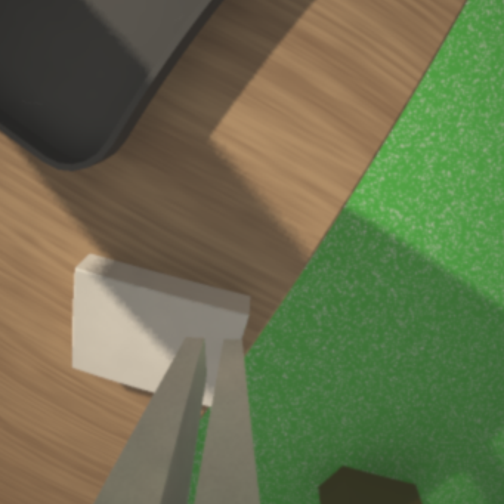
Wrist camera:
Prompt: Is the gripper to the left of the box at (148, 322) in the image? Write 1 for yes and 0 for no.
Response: 0

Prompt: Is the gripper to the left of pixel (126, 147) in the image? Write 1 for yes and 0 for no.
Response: 0

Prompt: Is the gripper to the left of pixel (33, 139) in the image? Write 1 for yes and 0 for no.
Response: 0

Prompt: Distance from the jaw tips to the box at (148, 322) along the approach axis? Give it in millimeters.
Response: 73mm.

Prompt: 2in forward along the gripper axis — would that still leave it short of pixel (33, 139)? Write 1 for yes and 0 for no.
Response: 1

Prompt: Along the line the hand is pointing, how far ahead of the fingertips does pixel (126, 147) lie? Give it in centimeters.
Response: 9.9cm.

